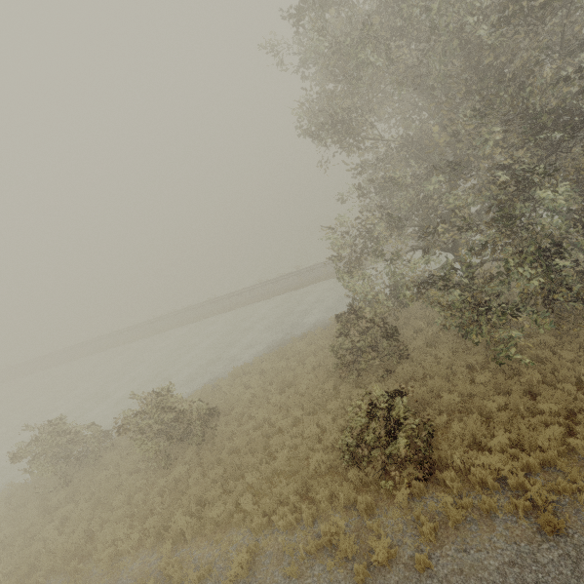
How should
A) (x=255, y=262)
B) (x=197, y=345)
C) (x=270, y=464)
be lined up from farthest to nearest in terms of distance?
1. (x=255, y=262)
2. (x=197, y=345)
3. (x=270, y=464)

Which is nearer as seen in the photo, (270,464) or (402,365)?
(270,464)

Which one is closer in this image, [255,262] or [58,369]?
[58,369]

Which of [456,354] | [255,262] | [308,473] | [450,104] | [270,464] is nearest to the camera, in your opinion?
[450,104]

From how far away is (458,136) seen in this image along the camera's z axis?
10.8 m

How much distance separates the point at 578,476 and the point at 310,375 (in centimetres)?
966

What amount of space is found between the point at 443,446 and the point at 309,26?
1286 cm

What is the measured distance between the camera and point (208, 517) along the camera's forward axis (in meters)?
9.37

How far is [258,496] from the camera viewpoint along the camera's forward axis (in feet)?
32.2

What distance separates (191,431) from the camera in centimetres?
1293

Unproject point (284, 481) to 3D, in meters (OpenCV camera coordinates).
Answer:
(-0.25, 5.97, 9.64)

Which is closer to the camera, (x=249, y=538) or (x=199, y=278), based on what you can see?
(x=249, y=538)

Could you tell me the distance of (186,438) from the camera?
13.2m

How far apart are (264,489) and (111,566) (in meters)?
4.92

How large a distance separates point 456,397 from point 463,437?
131 cm

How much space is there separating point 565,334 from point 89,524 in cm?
1816

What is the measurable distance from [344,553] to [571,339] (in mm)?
10450

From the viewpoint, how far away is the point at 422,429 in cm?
980

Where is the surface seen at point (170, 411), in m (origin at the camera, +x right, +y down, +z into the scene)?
(-4.63, 4.58, 11.67)

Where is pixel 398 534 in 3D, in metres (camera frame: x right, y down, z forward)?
(2.51, 5.78, 7.27)

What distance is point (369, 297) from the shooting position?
1262 centimetres

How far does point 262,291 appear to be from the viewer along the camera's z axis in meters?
33.8

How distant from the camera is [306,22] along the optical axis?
8.73m
